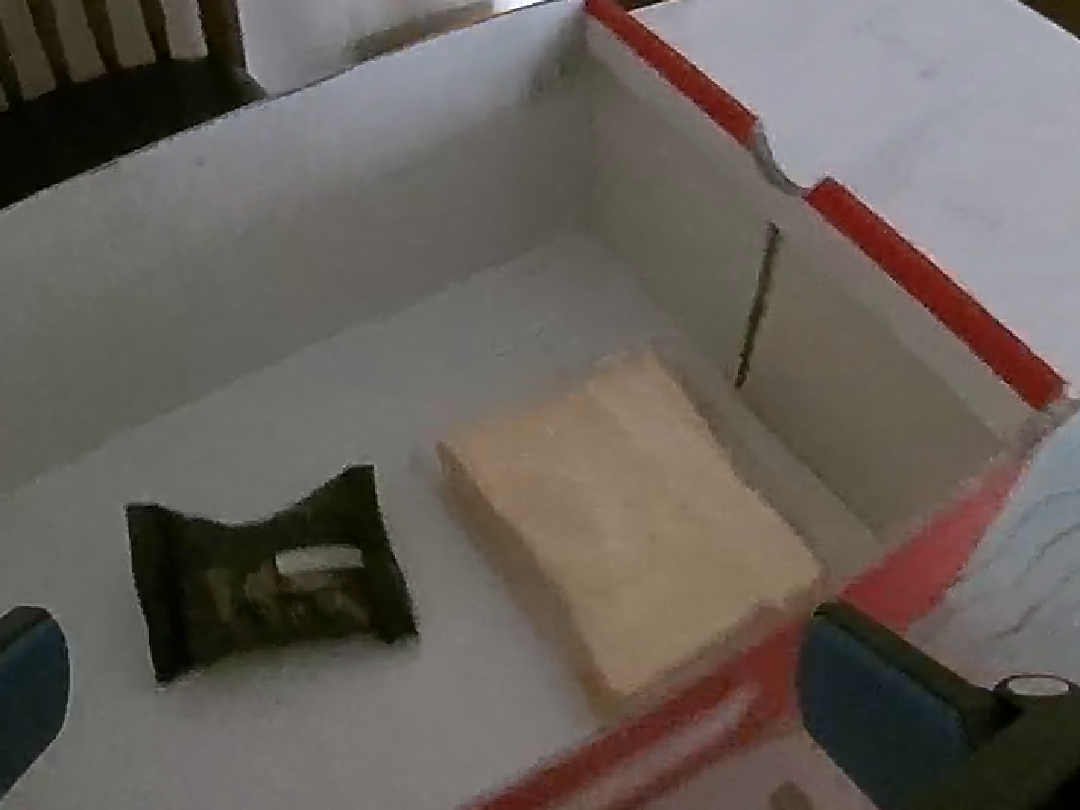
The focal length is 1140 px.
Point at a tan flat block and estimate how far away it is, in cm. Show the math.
Position in the image: (638, 512)
Edge pixels: (524, 598), (725, 450)
Size in the image = sqrt((725 - 524)^2 + (598 - 450)^2) = 250 px
True size ≈ 7.6 cm
Depth = focal length * true size / size in the image = 1140 * 7.6 / 250 = 34.7 cm
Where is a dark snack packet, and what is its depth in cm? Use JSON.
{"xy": [269, 573], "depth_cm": 32.1}
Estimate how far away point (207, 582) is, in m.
0.320
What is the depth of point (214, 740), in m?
0.314
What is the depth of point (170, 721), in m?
0.318
